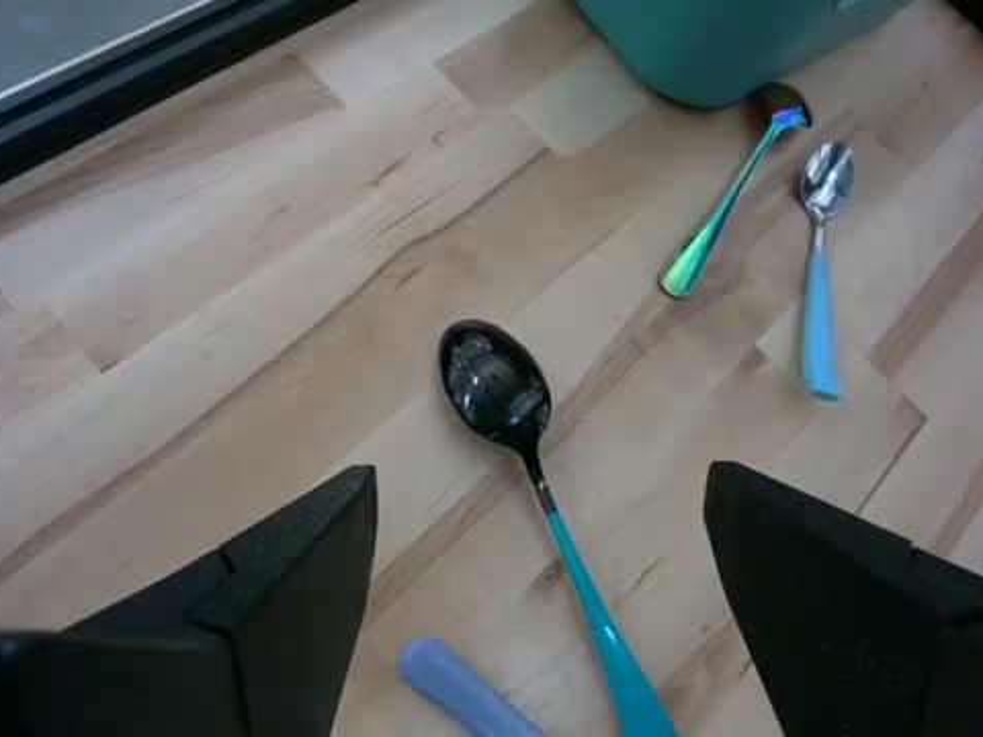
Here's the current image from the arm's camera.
Query: To increase the gap between the teal-handled spoon at (789, 111) and the teal handle at (637, 695) by moving only the teal-handled spoon at (789, 111), do I sweep it left or right in the image?
Result: right
Query: Which side of the teal handle at (637, 695) needs a block so the blue handle at (820, 371) can't slide sideways into it, right or left, from the camera's view?
Result: right
Query: Measuring distance in pixels from the image's bottom edge, which of the blue handle at (820, 371) or the teal-handled spoon at (789, 111) is closer?
Result: the blue handle
Query: If a hook dragged the teal-handled spoon at (789, 111) horizontally until it lined up with the picture's centre, would it move left or right?
Result: left
Query: Annotating this image, I draw a line starting at the gripper and ending at the blue handle at (820, 371). Does it head right or left?
Result: right
